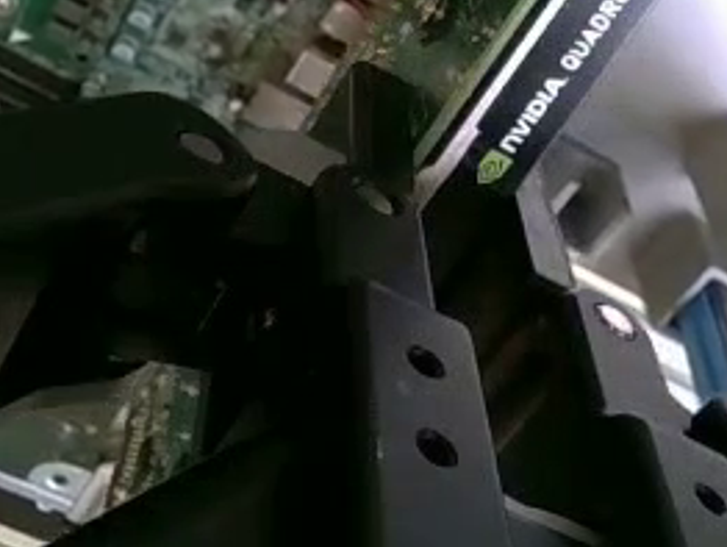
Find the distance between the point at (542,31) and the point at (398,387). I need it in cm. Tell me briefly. About 5.4 cm apart.
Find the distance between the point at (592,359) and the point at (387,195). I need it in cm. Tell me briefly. About 2.8 cm apart.
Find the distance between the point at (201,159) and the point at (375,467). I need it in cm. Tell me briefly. About 4.0 cm apart.
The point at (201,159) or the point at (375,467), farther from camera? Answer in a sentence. The point at (201,159) is deeper.
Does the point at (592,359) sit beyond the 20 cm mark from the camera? nope
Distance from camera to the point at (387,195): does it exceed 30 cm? nope
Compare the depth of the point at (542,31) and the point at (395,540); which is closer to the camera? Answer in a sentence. I'd say the point at (395,540).
